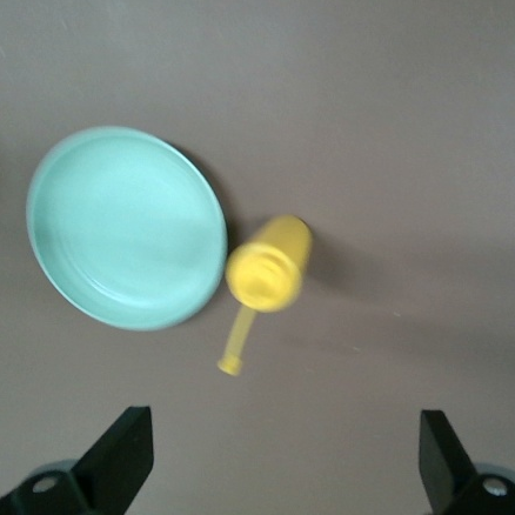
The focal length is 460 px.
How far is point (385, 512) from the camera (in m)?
0.531
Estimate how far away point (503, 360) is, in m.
0.468
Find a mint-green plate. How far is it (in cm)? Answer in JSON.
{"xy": [127, 227], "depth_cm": 46.0}
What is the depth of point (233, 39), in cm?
41.2
